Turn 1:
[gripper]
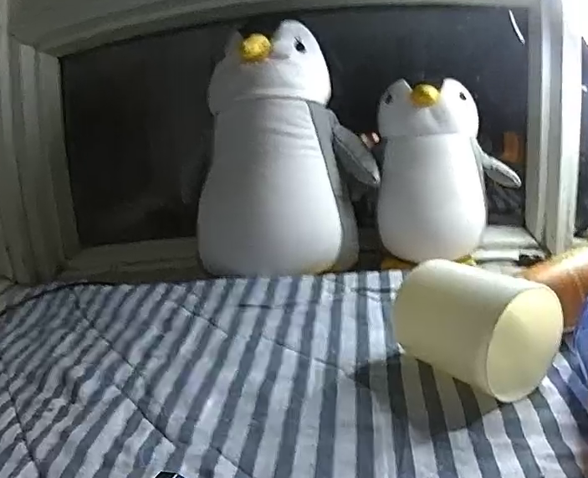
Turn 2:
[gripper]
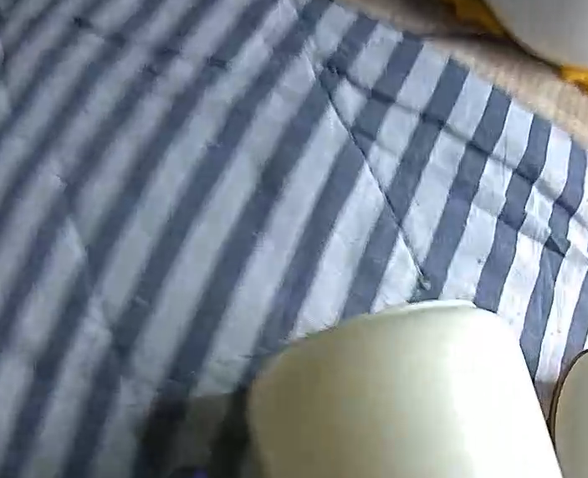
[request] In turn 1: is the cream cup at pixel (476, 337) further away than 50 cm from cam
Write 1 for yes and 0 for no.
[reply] 0
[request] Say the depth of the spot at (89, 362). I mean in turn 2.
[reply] 15.0 cm.
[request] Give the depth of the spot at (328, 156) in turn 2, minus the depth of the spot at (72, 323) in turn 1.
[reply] -30.0 cm.
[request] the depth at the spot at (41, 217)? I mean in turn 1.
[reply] 69.4 cm.
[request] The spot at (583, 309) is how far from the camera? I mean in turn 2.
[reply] 17.8 cm.
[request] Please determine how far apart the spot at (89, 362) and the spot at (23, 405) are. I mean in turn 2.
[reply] 2.8 cm.
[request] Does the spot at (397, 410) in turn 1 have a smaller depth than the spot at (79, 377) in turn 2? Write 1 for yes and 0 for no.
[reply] 0
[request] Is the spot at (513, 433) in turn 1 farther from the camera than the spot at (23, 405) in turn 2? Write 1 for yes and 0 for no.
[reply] 1
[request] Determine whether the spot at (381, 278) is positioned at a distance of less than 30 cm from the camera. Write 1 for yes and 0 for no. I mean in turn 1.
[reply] 0
